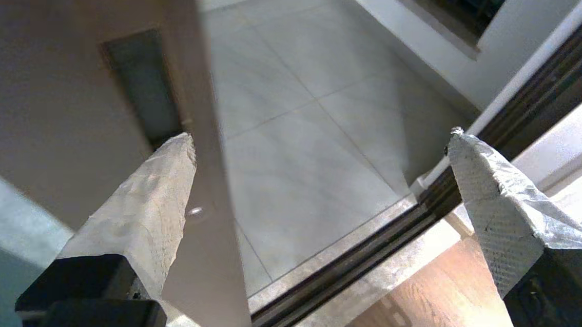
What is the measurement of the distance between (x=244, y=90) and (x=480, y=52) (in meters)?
1.050

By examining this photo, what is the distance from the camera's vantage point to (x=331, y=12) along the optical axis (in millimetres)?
1912

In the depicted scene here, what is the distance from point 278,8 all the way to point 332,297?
1.544 m

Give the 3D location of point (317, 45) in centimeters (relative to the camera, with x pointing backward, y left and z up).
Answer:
(-178.2, -14.2, 63.4)

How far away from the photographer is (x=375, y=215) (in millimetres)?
1350

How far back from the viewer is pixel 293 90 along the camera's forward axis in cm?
162.5

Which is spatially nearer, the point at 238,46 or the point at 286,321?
the point at 286,321

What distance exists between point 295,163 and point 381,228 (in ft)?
1.453

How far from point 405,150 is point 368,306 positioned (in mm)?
720

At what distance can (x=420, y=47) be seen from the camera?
5.418 feet

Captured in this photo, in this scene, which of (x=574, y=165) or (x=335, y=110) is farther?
(x=335, y=110)

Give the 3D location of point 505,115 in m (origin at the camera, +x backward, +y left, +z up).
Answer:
(-0.855, -0.559, 0.127)

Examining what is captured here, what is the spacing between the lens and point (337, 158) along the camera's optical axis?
4.813 ft

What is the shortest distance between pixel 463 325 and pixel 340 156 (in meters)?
0.770

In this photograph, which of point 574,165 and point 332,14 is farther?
point 332,14

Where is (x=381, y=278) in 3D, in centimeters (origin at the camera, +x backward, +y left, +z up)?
(-117.1, -31.7, -40.6)

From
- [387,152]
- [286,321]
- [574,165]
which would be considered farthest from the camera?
[387,152]

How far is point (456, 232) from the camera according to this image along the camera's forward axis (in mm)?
1247

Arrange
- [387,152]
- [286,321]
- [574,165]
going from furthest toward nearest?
[387,152]
[286,321]
[574,165]

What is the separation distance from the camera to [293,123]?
1.534m

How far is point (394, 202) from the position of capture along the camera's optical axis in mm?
1384

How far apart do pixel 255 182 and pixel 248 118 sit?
322mm

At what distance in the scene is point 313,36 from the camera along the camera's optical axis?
5.929ft
